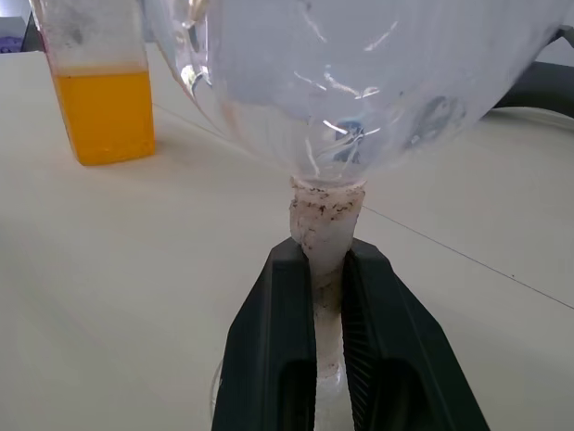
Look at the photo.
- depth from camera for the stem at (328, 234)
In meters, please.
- 0.077 meters
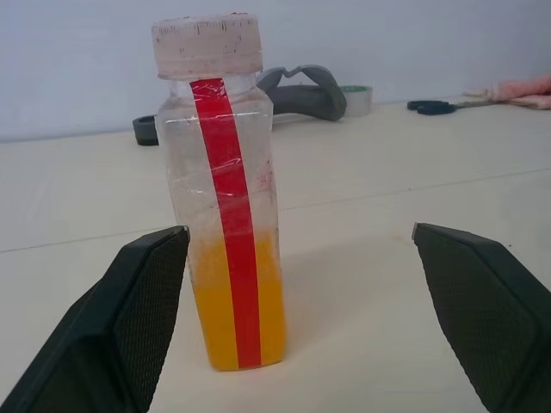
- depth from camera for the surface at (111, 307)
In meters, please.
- 0.060 meters
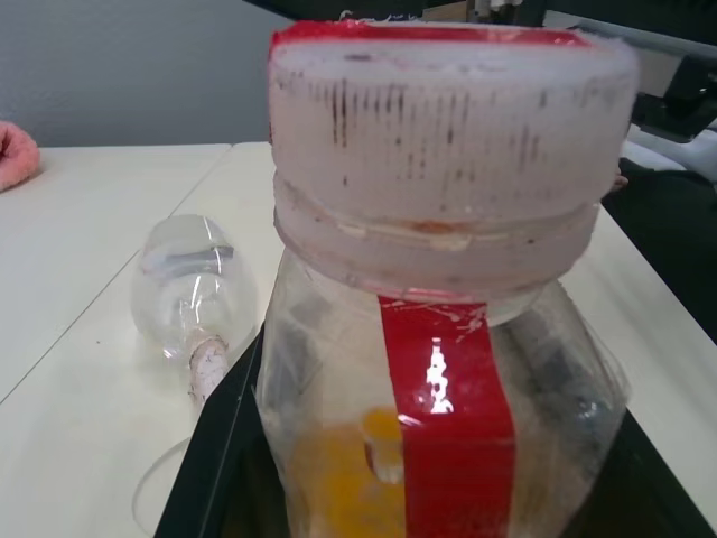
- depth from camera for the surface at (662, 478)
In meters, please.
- 0.061 meters
